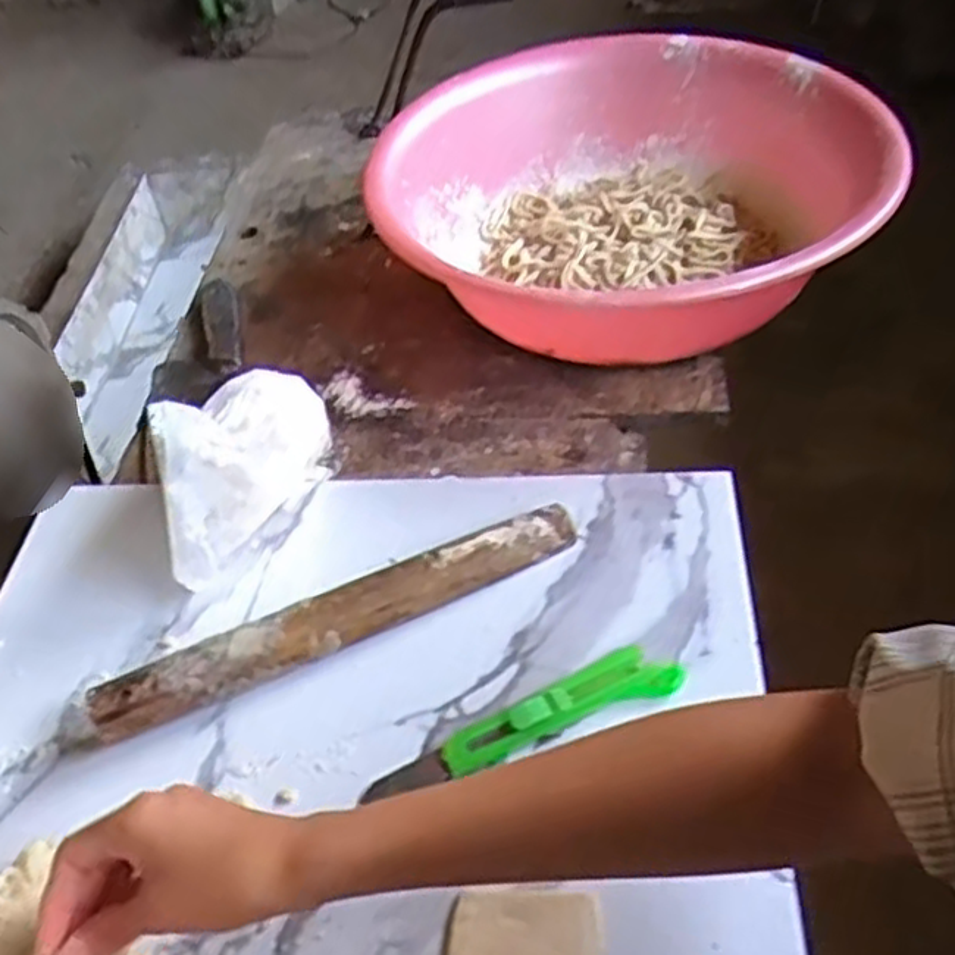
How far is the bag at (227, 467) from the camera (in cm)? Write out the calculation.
Opposite edges: (301, 377), (189, 590)
Physical size ≈ 16.0 cm
Size in pixels = √((301 - 189)² + (590 - 377)²) = 241 px
Focal length ≈ 950 px
Distance = focal length × physical size / size in pixels = 950 × 16.0 / 241 = 63.1 cm
